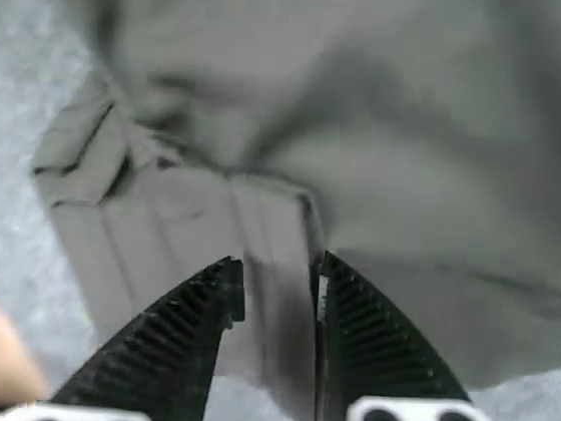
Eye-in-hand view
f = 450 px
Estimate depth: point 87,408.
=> 3.0 in
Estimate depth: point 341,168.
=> 5.1 in
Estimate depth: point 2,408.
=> 7.2 in
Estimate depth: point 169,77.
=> 4.7 in
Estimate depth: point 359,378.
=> 3.4 in
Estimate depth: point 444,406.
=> 3.1 in
